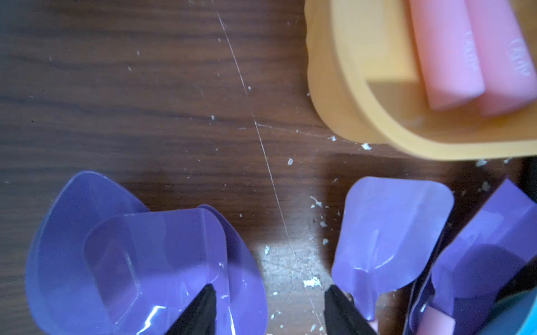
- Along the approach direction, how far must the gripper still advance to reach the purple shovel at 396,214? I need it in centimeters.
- Still 4.7 cm.
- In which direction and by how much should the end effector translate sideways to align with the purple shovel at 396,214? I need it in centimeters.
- Probably 9.3 cm to the right.
